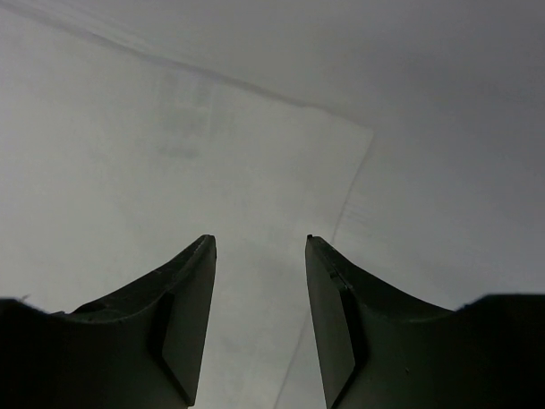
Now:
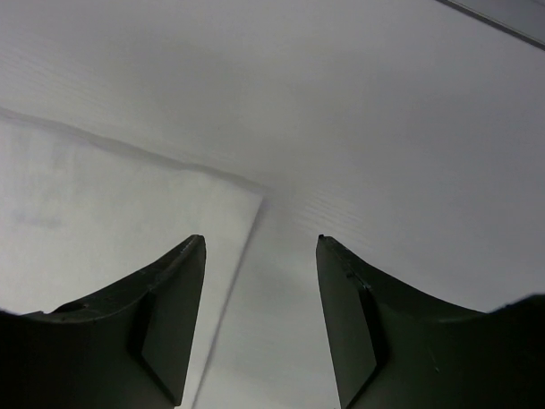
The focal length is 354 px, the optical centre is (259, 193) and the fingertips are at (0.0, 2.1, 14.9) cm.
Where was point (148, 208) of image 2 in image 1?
[273, 143]
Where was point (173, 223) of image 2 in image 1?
[292, 160]
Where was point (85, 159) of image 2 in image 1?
[225, 97]
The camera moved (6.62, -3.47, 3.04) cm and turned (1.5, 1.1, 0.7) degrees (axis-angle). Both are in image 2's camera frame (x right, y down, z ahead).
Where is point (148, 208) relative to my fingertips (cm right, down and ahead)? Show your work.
In image 1: (273, 143)
Lens distortion: small
Without the rotation = (273, 143) rotated by (-1.5, -1.1, -0.7) degrees = (266, 152)
Shift in x = 266 − 148 = 118 px
Pixels from centre = 266 − 259 = 7 px
Depth = (focal length × move right − pixels from centre × move ahead) ÷ shift = (354 × 6.62 − 7 × 3.04) ÷ 118 = (2343.48 − 21.28) ÷ 118 = 2322.2 ÷ 118 = 19.7 cm
Right of the camera = (x − centre x) × depth ÷ focal length = (148 − 259) × 19.7 ÷ 354 = -6.2 cm
Down from the camera = (y − centre y) × depth ÷ focal length = (208 − 193) × 19.7 ÷ 354 = 0.8 cm
From the fingertips = (right, down, depth) − fingertips = (-6.2, 0.8, 19.7) − (0.0, 2.1, 14.9) = (-6.2, -1.3, 4.8) cm
Would the fingertips close on that exact spot? no
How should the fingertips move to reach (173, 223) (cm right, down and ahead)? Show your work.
In image 1: (292, 160)
Lens distortion: small
Without the rotation = (292, 160) rotated by (-1.5, -1.1, -0.7) degrees = (285, 169)
Shift in x = 285 − 173 = 112 px
Pixels from centre = 285 − 259 = 26 px
Depth = (focal length × move right − pixels from centre × move ahead) ÷ shift = (354 × 6.62 − 26 × 3.04) ÷ 112 = (2343.48 − 79.04) ÷ 112 = 2264.44 ÷ 112 = 20.2 cm
Right of the camera = (x − centre x) × depth ÷ focal length = (173 − 259) × 20.2 ÷ 354 = -4.9 cm
Down from the camera = (y − centre y) × depth ÷ focal length = (223 − 193) × 20.2 ÷ 354 = 1.7 cm
From the fingertips = (right, down, depth) − fingertips = (-4.9, 1.7, 20.2) − (0.0, 2.1, 14.9) = (-4.9, -0.4, 5.3) cm
Would the fingertips close on that exact spot? no
